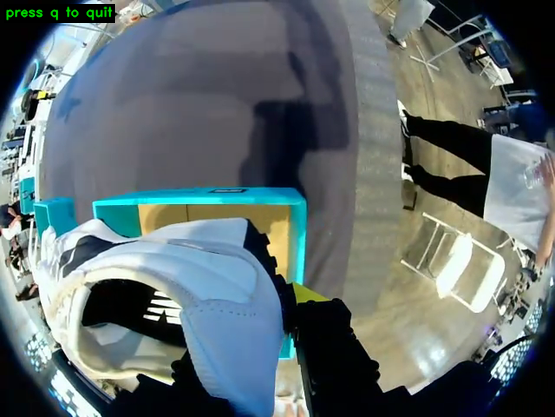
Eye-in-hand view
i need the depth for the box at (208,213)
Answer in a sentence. Looking through the camera, the box at (208,213) is about 34.6 centimeters away.
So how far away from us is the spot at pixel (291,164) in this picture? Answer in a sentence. The distance from the camera to the spot at pixel (291,164) is 33.0 centimeters.
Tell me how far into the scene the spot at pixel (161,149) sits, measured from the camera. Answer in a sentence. Along the camera's viewing axis, the spot at pixel (161,149) is 32.3 centimeters out.
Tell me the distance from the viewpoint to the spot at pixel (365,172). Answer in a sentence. Along the camera's viewing axis, the spot at pixel (365,172) is 33.2 centimeters out.
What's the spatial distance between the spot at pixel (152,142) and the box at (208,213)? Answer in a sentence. Between the spot at pixel (152,142) and the box at (208,213), the distance is 21.5 centimeters.
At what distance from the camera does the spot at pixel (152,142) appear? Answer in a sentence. The distance between the camera and the spot at pixel (152,142) comes out to 31.8 centimeters.
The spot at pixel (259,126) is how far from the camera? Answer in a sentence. Relative to the camera, the spot at pixel (259,126) sits at a depth of 31.6 centimeters.
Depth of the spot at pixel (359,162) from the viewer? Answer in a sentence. The picture puts the spot at pixel (359,162) at a depth of 32.8 centimeters.
